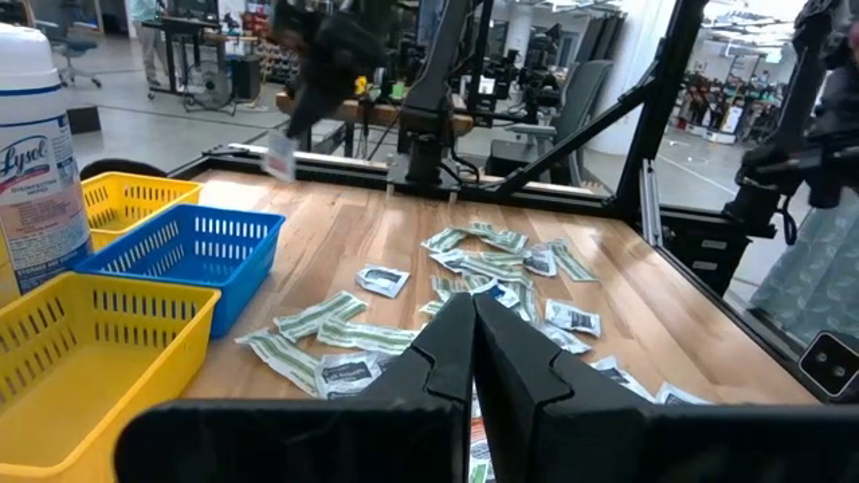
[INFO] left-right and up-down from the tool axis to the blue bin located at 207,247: left: 0.25 m / down: 0.10 m
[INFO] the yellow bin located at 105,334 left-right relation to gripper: left
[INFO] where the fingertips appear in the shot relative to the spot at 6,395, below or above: above
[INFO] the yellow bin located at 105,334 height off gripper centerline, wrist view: down: 0.12 m
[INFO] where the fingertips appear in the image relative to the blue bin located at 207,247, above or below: below
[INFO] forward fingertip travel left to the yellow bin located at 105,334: 0.18 m
